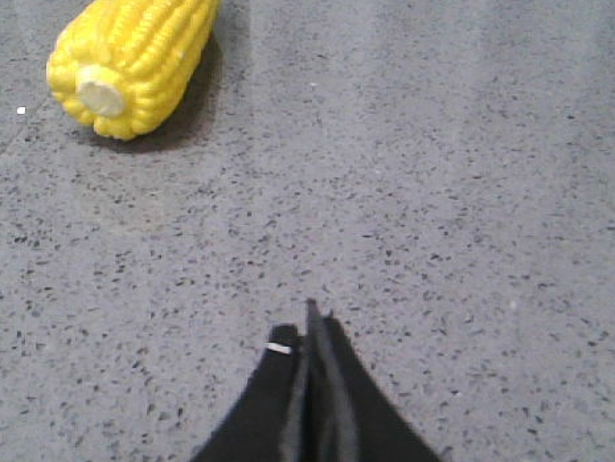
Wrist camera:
What is the distance between the camera and pixel (553, 456)? Write numbers in words. Answer: Sixteen centimetres
What is the distance between the camera and pixel (35, 15)? Write numbers in words. Answer: Thirty-eight centimetres
What is the distance between the camera and pixel (195, 399)? Write numbers in words. Answer: Seventeen centimetres
What is the distance between the camera and pixel (261, 179)? Write numbers in words. Answer: Twenty-five centimetres
What is the distance between the camera and pixel (290, 133)? Write numbers in words. Answer: Twenty-eight centimetres
What is the distance between the camera and pixel (282, 163)? Write numbers in words. Answer: Twenty-six centimetres
At what distance from the camera does pixel (176, 148) appear? Write numbers in words. Answer: Twenty-six centimetres
Let me check the distance from pixel (282, 163) to pixel (176, 148). Write numbers in words. Answer: Four centimetres
